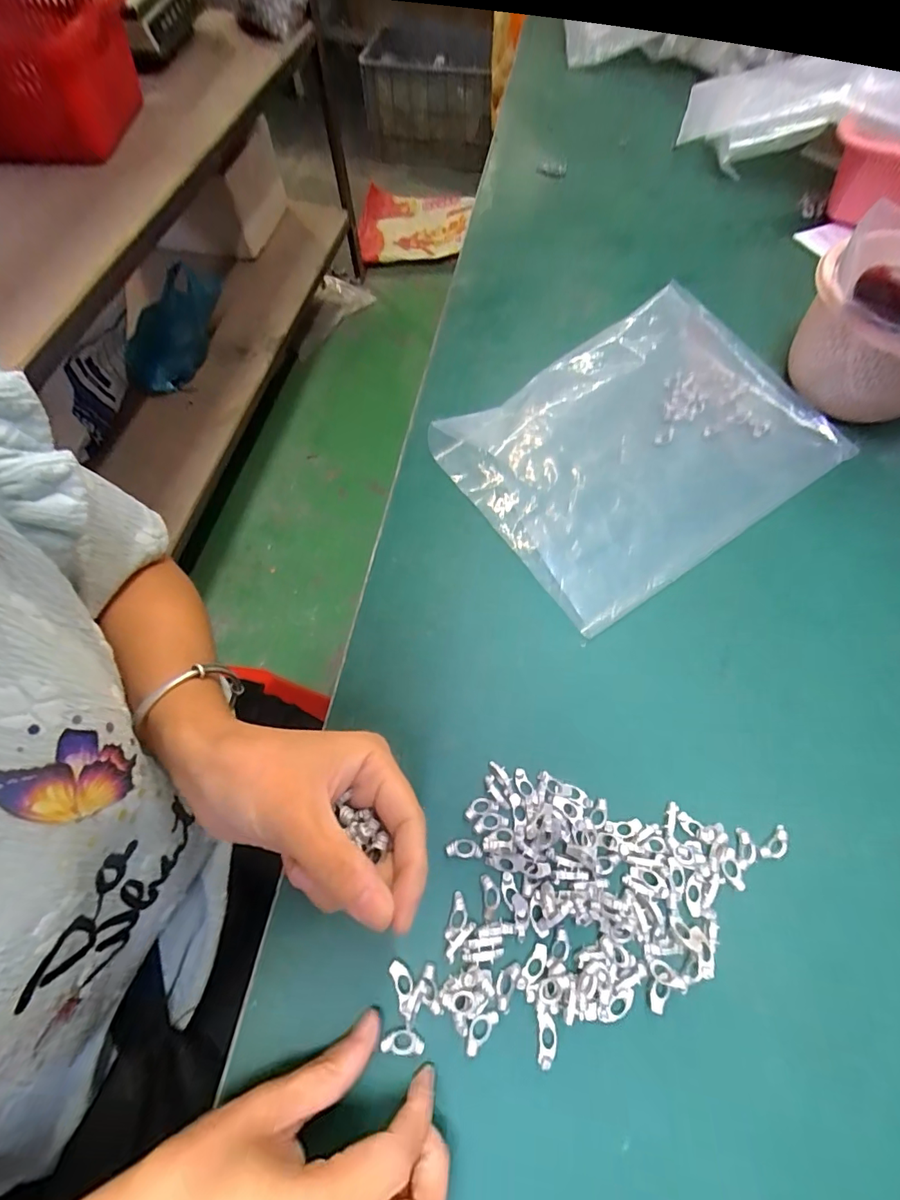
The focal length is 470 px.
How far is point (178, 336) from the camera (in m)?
1.051
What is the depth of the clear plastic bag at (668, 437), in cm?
36.0
